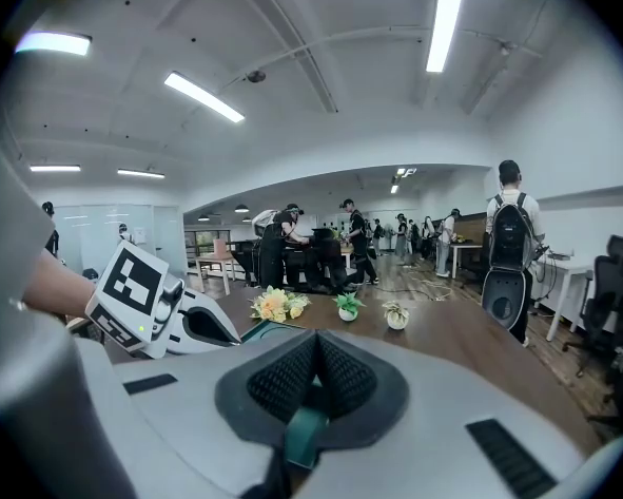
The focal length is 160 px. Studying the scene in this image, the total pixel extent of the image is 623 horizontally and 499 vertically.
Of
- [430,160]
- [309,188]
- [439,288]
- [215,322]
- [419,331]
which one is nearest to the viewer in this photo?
[215,322]

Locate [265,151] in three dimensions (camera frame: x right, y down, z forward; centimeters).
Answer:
(-100.2, -208.7, 304.8)

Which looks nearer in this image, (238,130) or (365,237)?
(365,237)

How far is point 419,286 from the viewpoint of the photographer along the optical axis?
8.235ft

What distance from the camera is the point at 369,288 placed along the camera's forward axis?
2.695 metres

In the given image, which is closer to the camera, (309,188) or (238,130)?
(238,130)

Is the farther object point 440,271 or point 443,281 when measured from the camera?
point 440,271

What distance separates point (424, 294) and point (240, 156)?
462.5cm

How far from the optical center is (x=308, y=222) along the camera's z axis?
209.43 inches

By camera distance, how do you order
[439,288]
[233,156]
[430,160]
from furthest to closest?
[233,156]
[439,288]
[430,160]

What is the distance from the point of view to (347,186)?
193.08 inches

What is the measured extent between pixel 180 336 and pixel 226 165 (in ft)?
14.561

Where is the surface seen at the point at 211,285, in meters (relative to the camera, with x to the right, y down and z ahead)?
(-2.362, 0.828, 3.377)

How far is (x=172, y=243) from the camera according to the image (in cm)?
421.6

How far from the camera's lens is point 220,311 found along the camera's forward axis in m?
0.210

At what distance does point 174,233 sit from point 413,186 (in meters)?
7.767

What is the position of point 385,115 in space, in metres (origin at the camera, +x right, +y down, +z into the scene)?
(1.221, -2.298, 2.088)

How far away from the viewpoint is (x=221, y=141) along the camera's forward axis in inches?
131.75

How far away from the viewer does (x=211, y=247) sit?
504.0cm

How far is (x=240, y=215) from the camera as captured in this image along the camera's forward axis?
511.3 centimetres

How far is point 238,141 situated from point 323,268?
11.669 feet

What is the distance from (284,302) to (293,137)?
3.269 m

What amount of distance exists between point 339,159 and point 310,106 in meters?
1.303
